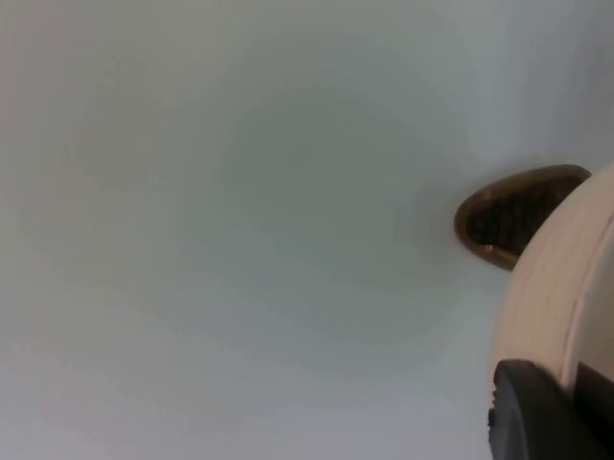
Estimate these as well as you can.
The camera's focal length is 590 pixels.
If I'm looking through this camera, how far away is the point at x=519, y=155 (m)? 0.387 m
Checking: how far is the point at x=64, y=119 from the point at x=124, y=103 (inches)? 1.4 in
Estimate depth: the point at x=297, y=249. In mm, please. 355 mm
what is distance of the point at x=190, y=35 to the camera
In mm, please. 364 mm
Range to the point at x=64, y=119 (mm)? 344 mm
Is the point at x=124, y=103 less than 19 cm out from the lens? no
